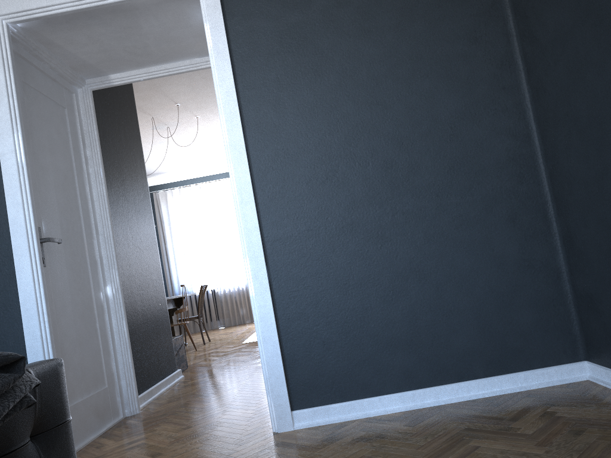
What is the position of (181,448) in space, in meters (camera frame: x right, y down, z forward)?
(-0.57, 0.97, 2.44)

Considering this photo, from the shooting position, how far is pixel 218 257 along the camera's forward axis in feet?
33.0

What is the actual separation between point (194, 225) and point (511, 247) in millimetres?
8251

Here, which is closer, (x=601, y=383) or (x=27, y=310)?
(x=601, y=383)

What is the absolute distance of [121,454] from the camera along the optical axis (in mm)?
2511

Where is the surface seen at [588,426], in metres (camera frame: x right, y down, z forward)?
(0.97, 0.65, 1.82)

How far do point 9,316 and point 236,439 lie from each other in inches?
48.2

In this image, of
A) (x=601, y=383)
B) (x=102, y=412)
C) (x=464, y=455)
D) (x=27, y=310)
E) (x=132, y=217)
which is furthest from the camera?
(x=132, y=217)

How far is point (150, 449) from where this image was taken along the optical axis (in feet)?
8.25

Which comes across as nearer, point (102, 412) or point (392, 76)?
point (392, 76)

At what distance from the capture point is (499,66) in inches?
98.9

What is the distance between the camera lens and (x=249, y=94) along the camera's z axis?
255 cm

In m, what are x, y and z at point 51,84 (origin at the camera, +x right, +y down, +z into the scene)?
(-1.53, -0.92, 3.20)

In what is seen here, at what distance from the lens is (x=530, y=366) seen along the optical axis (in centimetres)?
241

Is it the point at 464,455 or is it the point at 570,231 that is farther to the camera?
the point at 570,231

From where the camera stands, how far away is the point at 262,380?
378 cm

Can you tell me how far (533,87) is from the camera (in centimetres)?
244

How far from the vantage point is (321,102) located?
253 centimetres

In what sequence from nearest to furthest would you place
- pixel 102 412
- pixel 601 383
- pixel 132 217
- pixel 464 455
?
pixel 464 455, pixel 601 383, pixel 102 412, pixel 132 217

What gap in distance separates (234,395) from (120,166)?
194cm

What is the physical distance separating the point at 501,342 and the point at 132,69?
9.23 feet

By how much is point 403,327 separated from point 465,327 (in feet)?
0.94

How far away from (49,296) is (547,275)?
2.46 metres
